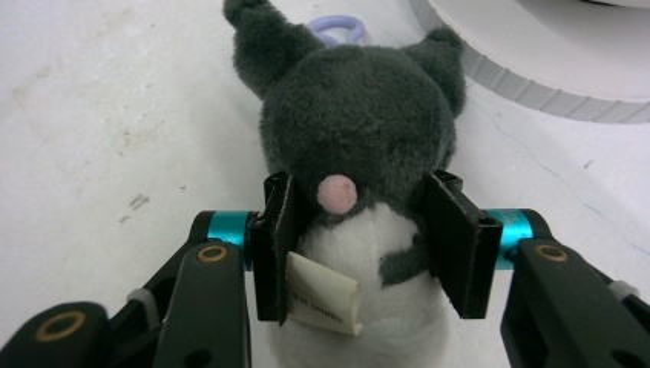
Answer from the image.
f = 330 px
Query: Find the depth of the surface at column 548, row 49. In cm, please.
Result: 13.1 cm
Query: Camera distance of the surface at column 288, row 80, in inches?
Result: 3.6 in
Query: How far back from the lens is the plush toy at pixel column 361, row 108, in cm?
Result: 8.1 cm
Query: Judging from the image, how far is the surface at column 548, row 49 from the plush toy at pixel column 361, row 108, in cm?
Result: 10.0 cm
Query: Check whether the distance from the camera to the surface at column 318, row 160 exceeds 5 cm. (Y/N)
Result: Y
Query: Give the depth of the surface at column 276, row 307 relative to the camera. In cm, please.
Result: 7.5 cm
